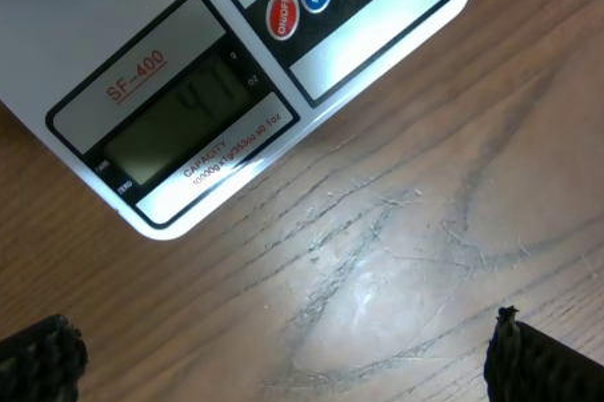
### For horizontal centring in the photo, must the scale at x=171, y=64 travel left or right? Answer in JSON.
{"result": "right"}

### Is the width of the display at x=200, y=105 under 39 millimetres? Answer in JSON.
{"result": true}

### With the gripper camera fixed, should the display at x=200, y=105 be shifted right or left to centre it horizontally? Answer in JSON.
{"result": "right"}

